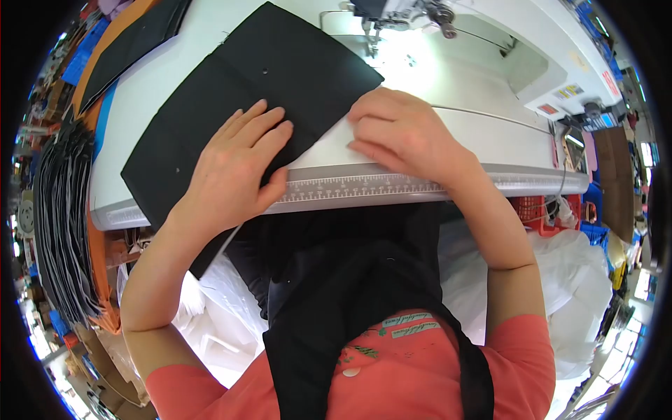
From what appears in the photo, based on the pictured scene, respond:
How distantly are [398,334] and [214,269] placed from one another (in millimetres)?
467

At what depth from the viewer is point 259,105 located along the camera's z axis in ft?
0.670

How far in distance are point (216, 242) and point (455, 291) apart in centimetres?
52.6

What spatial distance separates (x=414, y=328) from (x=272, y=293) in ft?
1.020

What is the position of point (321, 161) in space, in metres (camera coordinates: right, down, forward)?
(-0.017, -0.060, 0.223)

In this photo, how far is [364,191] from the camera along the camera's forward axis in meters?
0.243

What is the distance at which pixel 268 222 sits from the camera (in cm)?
47.1

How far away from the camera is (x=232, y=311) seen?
0.464 m

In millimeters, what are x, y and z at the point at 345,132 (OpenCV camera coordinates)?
(9, -94, 224)

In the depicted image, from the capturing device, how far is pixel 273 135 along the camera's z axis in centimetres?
18.7

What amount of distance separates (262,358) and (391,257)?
273 mm

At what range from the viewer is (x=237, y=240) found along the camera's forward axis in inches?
20.33

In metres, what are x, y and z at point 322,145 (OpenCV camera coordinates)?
(-0.016, -0.078, 0.225)

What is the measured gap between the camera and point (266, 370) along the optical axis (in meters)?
0.177

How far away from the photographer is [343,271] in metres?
0.319

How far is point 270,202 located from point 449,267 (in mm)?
538

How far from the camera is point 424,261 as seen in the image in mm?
415
